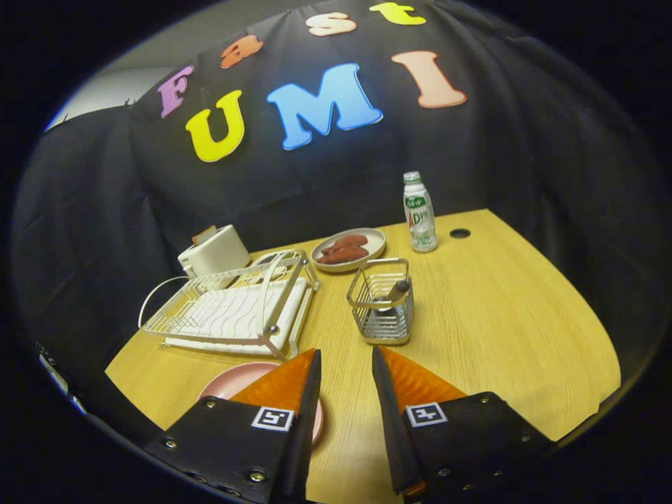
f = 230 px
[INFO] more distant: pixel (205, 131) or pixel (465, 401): Pixel (205, 131)
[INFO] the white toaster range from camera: 24.1 inches
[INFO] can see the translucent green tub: NO
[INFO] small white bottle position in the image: (420, 211)
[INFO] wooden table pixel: (507, 328)
